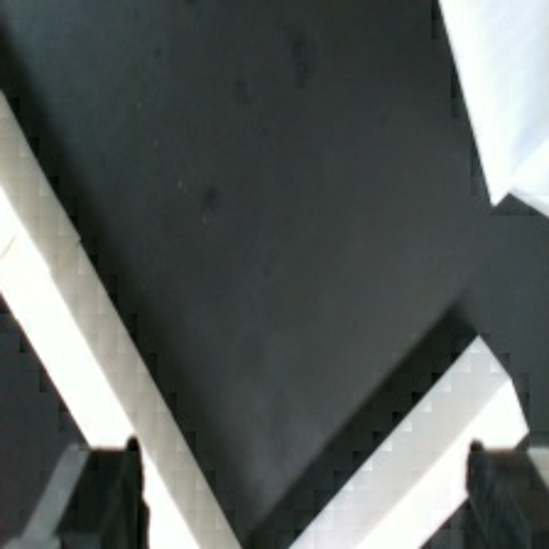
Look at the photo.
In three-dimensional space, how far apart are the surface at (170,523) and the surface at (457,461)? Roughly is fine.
14 centimeters.

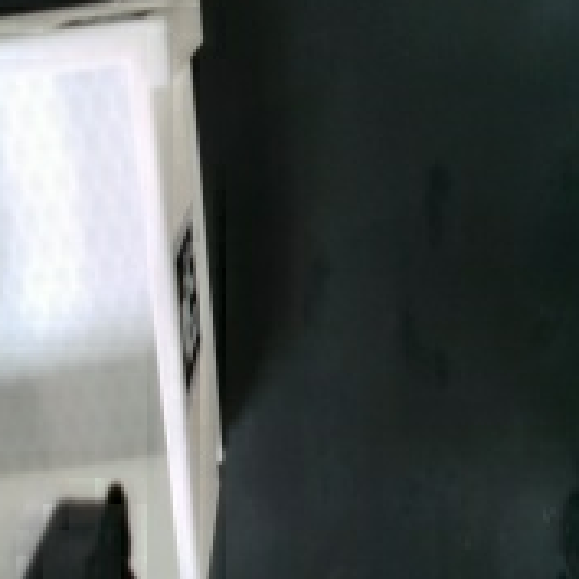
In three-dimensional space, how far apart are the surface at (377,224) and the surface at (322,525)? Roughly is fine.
6 centimeters.

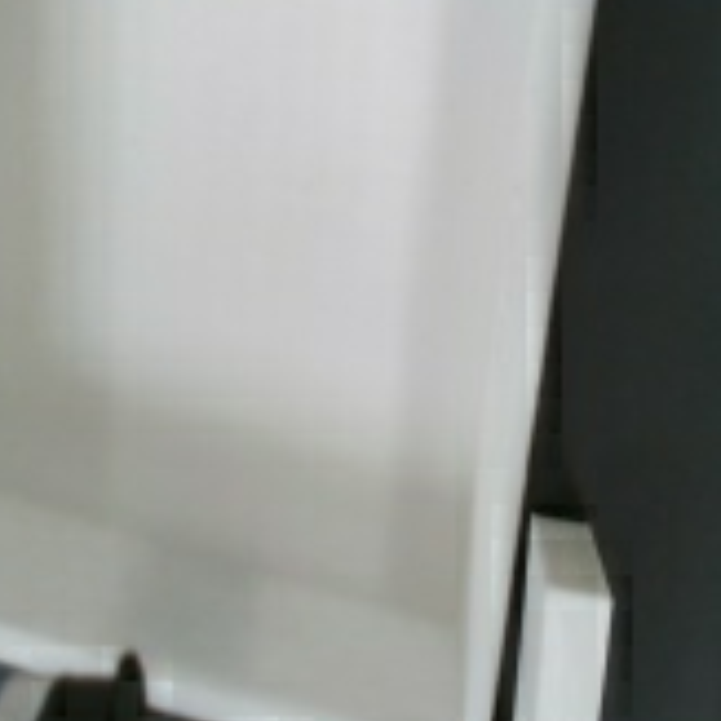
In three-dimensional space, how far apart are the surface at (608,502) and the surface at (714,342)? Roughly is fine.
5 centimeters.

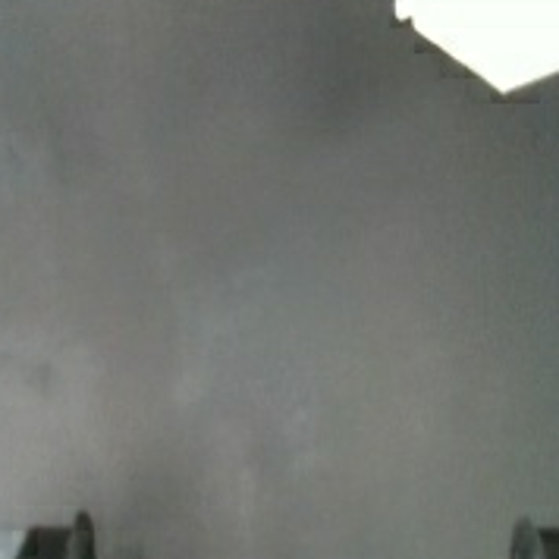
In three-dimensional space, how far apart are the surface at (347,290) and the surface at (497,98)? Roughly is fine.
4 centimeters.

